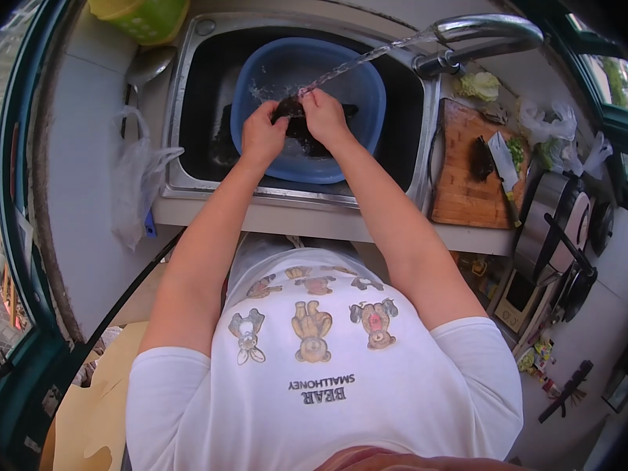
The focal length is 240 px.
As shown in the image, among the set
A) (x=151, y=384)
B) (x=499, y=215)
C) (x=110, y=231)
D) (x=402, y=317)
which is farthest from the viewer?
(x=499, y=215)

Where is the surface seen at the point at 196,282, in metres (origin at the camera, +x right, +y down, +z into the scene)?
(-0.148, 0.059, 0.276)

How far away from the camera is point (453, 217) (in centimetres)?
48.4

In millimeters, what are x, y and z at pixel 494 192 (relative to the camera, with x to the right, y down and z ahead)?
(463, -113, 485)

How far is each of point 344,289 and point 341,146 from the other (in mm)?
206

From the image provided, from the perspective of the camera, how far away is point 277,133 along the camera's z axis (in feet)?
1.117

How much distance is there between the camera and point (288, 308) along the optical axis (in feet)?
0.792

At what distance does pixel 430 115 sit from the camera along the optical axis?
41.8cm

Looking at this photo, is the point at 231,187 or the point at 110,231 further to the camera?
the point at 110,231

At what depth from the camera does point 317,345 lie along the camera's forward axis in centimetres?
21.2

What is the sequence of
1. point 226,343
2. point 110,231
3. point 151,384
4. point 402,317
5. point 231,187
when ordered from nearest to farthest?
point 151,384
point 226,343
point 402,317
point 231,187
point 110,231

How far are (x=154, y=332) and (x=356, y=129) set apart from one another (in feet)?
1.877

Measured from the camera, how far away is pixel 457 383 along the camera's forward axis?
0.155 m

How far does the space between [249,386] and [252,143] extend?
0.307 metres

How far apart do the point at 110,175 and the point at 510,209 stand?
94.3 cm

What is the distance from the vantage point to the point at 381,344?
212 millimetres

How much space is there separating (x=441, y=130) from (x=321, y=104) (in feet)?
0.885

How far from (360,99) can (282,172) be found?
0.262 metres

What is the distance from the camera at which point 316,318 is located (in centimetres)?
23.5

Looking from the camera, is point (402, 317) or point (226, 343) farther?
point (402, 317)

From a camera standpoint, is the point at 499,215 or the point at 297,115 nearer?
the point at 297,115

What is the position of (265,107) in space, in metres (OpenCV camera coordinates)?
(-0.074, -0.202, 0.336)

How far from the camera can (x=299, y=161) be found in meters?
0.552
